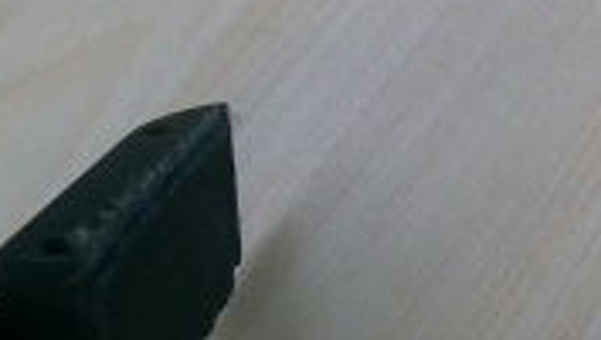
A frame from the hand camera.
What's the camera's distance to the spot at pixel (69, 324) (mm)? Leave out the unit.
69
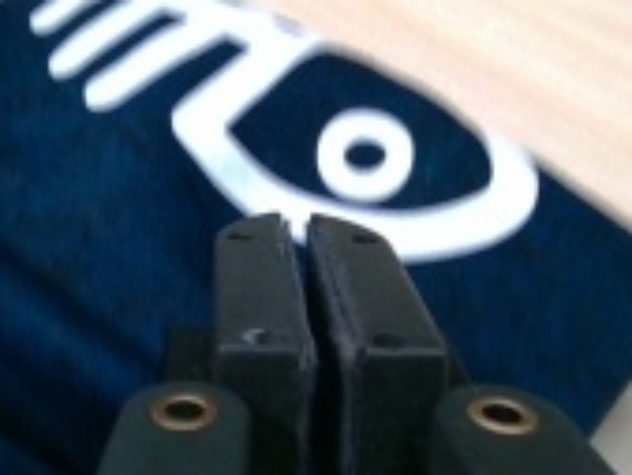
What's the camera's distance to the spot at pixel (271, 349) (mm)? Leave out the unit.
75
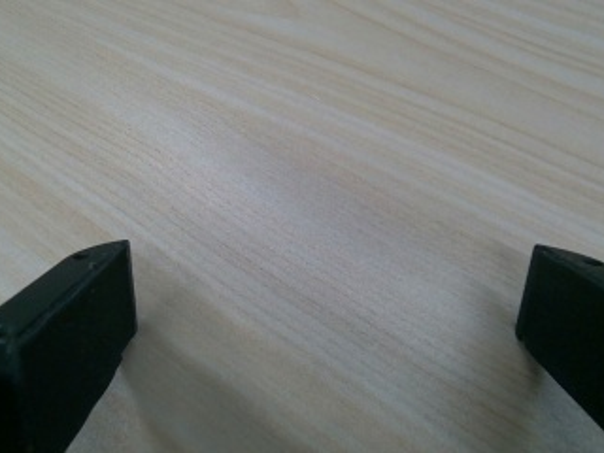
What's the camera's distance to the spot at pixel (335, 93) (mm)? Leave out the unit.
136
